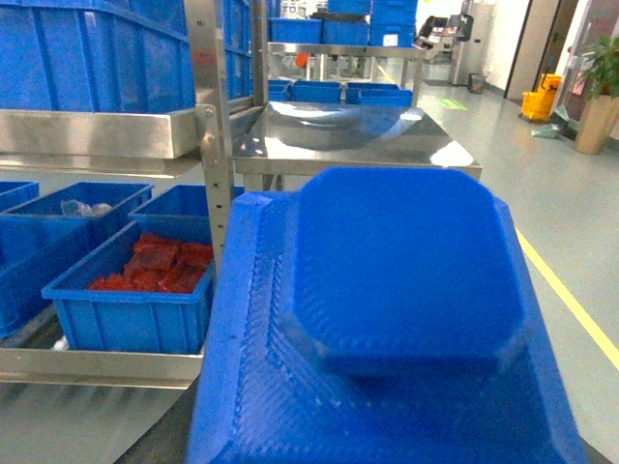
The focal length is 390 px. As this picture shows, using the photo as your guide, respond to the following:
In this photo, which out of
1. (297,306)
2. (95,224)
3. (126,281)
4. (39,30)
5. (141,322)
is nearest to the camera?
(297,306)

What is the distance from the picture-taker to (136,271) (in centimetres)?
112.2

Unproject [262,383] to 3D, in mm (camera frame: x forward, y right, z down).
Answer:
(68, -10, 25)

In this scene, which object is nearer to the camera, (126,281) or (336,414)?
(336,414)

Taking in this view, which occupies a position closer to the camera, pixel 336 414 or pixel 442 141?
pixel 336 414

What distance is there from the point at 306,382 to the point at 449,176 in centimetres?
4.7

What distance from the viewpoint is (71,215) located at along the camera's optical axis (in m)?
1.53

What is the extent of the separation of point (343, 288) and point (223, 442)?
1.26 inches

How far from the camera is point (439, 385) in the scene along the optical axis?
0.223ft

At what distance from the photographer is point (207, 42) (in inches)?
26.64

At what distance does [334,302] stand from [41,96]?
743 mm

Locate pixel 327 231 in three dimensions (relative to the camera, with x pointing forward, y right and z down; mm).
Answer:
(69, 2, -2)

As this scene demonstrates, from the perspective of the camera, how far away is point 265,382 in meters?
0.07

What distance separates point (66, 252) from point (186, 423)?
4.258 ft

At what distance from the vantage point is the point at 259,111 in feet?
4.21

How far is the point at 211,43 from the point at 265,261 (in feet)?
2.33

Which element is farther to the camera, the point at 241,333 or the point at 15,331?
the point at 15,331

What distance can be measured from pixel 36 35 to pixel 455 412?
0.74 m

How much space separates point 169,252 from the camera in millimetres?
1215

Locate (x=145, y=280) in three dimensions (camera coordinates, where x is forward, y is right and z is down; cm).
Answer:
(108.5, -48.1, 11.0)

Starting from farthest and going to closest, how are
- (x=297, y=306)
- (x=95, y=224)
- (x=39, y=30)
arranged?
(x=95, y=224)
(x=39, y=30)
(x=297, y=306)

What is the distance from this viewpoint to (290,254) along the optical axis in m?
0.07

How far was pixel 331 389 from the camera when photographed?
68 millimetres
